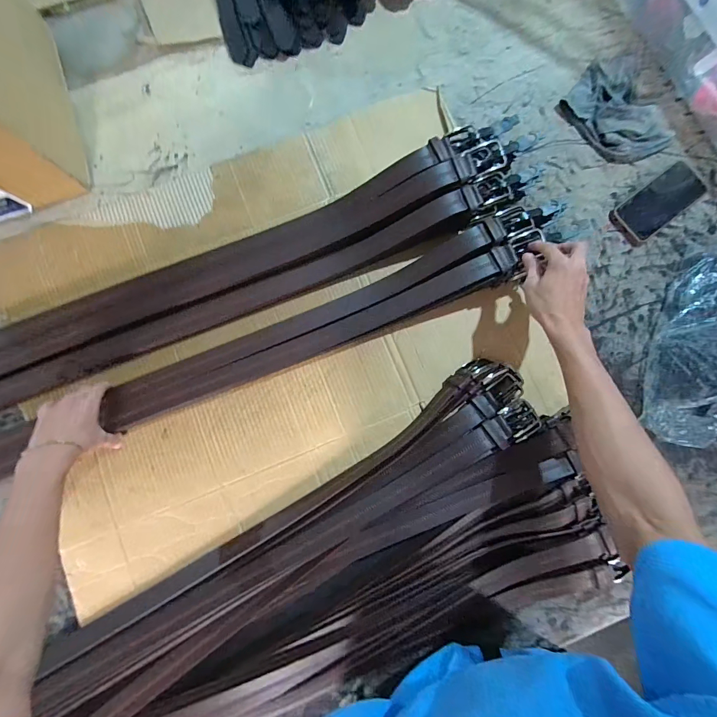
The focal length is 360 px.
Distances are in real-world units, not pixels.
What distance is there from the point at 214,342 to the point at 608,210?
2.396 feet

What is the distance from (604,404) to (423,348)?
10.93 inches

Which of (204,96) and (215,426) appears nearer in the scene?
(215,426)

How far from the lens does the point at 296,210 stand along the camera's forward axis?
0.635 m

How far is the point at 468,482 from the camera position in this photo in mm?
544

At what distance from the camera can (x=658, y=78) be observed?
0.659 m

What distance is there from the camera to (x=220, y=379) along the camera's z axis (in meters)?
0.585

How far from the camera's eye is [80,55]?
65.1cm

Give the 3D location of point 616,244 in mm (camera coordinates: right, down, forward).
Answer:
(458, -202, 632)

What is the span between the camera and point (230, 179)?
64.0 cm

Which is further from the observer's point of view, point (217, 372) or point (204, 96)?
point (204, 96)

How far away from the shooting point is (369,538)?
550mm

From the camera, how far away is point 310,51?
671 millimetres

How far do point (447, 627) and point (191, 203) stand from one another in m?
0.825

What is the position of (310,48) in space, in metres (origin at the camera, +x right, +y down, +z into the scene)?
(-0.091, -0.585, 0.670)

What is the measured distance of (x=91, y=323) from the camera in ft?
1.865

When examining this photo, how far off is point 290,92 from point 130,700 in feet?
3.333

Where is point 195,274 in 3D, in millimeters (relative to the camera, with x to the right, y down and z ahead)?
(-260, -133, 568)

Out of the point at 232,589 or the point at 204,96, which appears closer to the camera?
the point at 232,589

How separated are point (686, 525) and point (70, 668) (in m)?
0.789

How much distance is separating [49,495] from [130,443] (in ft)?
0.581
